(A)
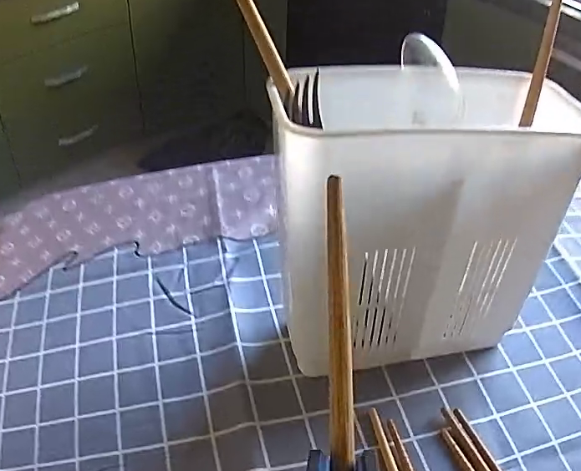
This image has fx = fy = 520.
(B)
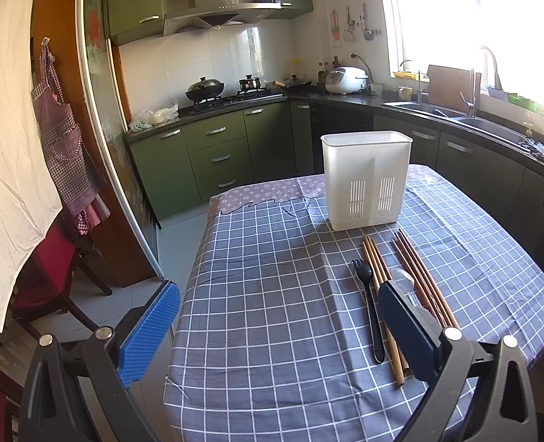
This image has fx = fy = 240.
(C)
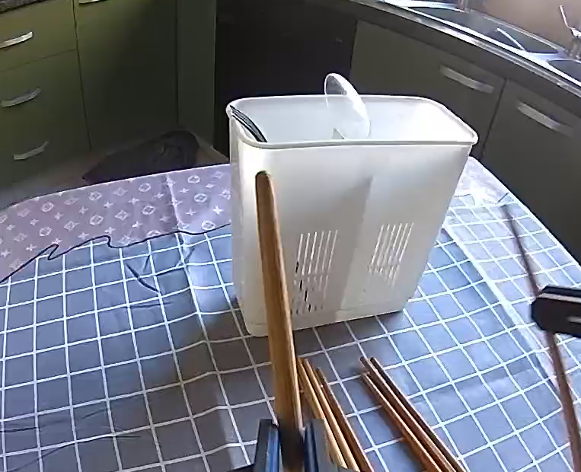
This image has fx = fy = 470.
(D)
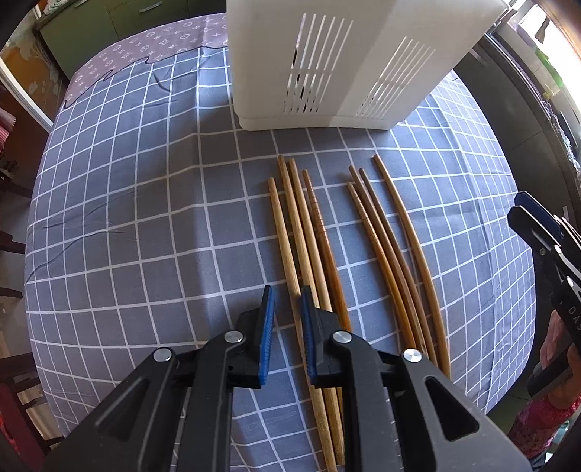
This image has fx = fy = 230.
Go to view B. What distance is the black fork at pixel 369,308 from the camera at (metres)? ~0.274 metres
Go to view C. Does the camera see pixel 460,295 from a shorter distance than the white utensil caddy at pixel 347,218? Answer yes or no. no
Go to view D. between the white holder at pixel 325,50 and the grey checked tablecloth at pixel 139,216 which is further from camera the grey checked tablecloth
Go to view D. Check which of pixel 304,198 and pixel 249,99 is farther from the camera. pixel 304,198
